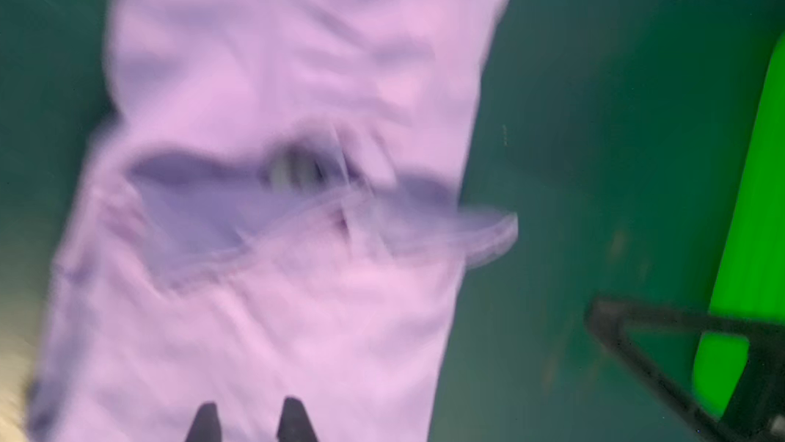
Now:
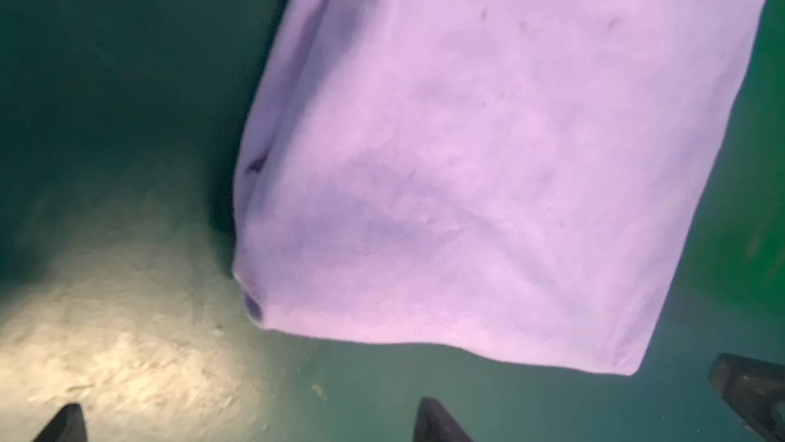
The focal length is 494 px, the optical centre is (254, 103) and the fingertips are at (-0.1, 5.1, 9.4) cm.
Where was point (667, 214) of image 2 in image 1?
[412, 375]
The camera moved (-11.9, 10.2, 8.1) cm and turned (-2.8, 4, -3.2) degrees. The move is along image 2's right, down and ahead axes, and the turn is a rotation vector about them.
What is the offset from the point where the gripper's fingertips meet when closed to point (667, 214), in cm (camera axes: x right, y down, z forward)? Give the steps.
Match in image 1: (412, 375)
Lens distortion: small
Without the rotation = (412, 375) rotated by (2.8, -4, 3.2) degrees = (357, 347)
Parallax in x = 357 - 667 = -310 px
Pixels from centre = 357 - 254 = 103 px
Depth = (focal length * move right - pixels from centre * move ahead) / parallax = (494 * (-11.9) - 103 * 8.1) / (-310) = (-5878.6 - 834.3) / (-310) = -6712.9 / (-310) = 21.7 cm
Right of the camera ≈ 18.2 cm
Down from the camera ≈ 4.5 cm
Offset = (right, down, depth) - fingertips = (18.2, 4.5, 21.7) - (-0.1, 5.1, 9.4) = (18.3, -0.6, 12.3) cm
Is that point where the fingertips would close? no
